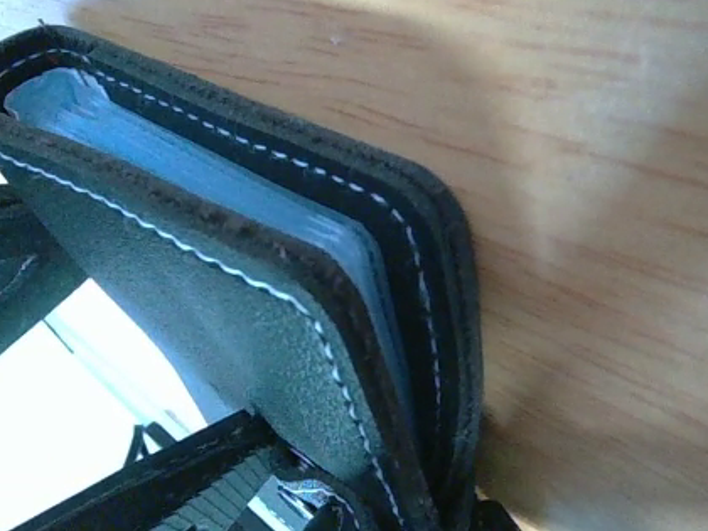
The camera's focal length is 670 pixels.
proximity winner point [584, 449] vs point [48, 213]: Point [584, 449].
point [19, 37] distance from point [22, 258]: 4.6 cm.
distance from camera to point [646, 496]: 6.3 cm.
